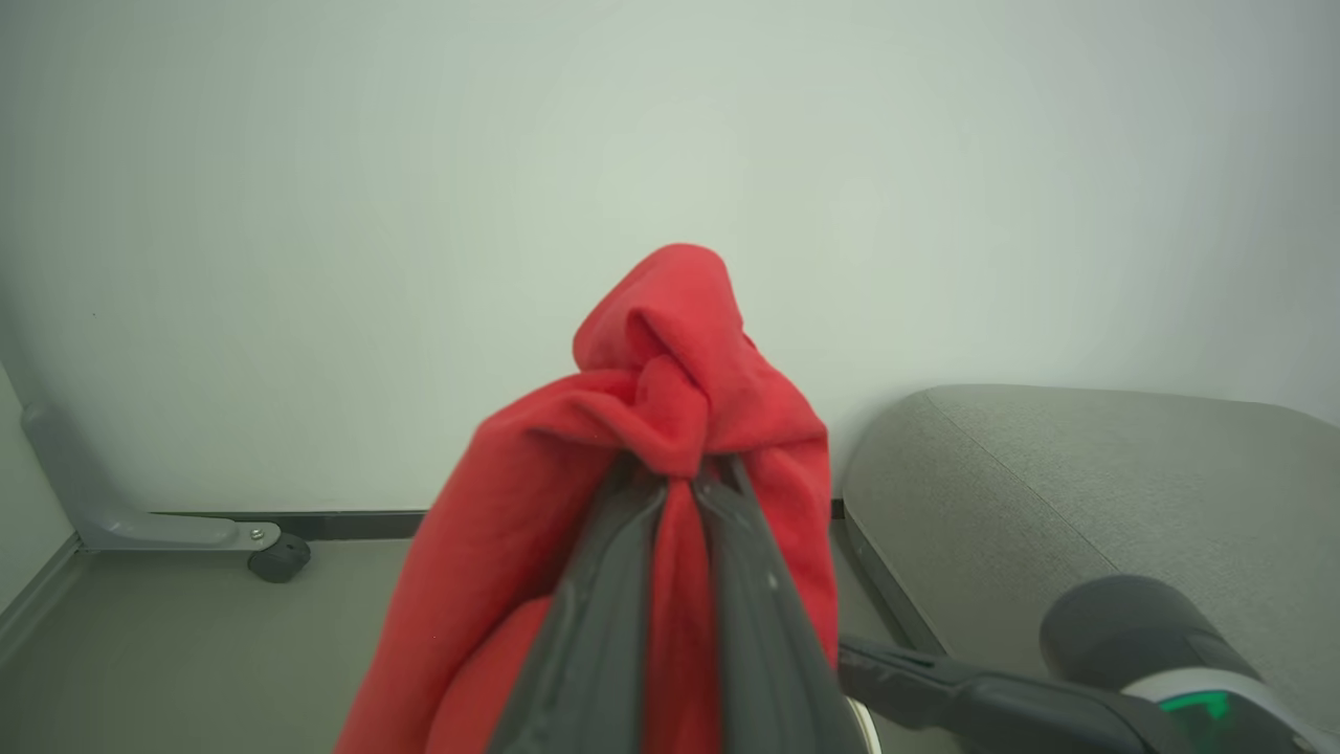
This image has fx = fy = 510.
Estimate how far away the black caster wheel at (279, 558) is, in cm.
59.1
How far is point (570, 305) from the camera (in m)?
0.596
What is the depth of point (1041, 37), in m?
0.545
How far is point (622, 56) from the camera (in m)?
0.474
